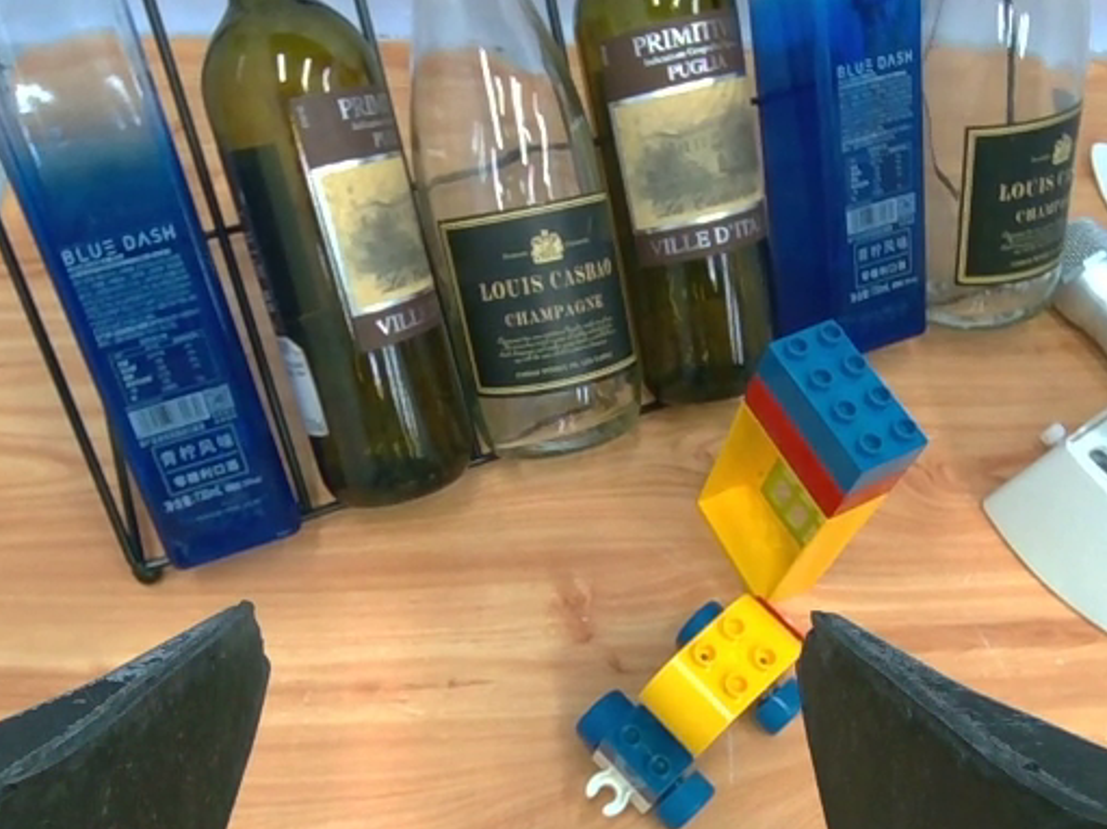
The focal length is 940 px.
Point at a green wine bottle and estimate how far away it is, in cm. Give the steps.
Position in the image: (295, 96)
Endpoints: (257, 263), (416, 214)
Apparent size = √((416 - 257)² + (263 - 214)²) = 166 px
Physical size ≈ 6.9 cm
Depth = focal length · physical size / apparent size = 940 · 6.9 / 166 = 39.1 cm
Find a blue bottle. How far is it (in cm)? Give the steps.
Position in the image: (46, 42)
Endpoints: (55, 285), (201, 223)
Apparent size = √((201 - 55)² + (285 - 223)²) = 159 px
Physical size ≈ 5.9 cm
Depth = focal length · physical size / apparent size = 940 · 5.9 / 159 = 34.9 cm
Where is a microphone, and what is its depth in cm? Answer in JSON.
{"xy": [1105, 301], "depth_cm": 52.0}
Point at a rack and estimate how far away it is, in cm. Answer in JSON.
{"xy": [148, 561], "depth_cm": 43.8}
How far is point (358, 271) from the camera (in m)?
0.38
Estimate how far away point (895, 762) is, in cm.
11.0
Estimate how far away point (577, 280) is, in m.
0.41
